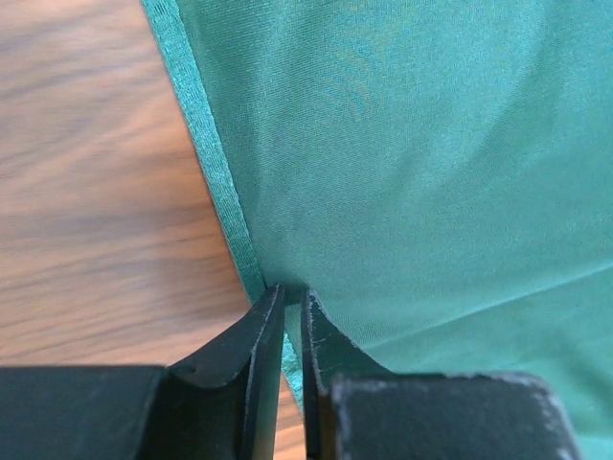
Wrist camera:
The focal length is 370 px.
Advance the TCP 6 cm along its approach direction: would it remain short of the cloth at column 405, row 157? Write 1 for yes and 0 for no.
0
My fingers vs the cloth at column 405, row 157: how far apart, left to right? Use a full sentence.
The left-right offset of the cloth at column 405, row 157 with respect to the end effector is 4.3 cm to the right.
